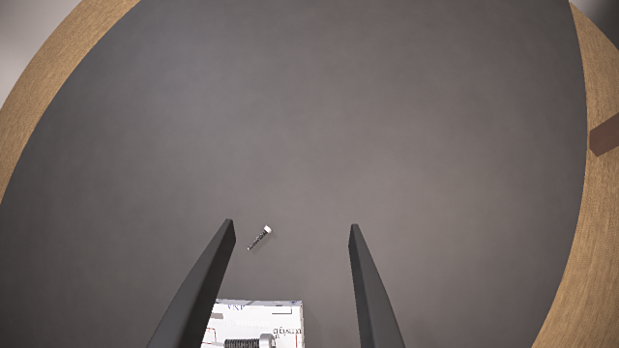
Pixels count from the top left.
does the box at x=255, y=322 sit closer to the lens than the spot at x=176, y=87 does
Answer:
Yes.
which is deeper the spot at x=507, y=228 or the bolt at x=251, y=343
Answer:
spot at x=507, y=228
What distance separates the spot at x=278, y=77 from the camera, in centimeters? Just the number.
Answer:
25.9
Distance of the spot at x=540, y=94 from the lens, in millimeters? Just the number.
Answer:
242
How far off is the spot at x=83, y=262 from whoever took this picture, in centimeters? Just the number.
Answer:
21.0
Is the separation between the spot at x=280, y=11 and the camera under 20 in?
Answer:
Yes.
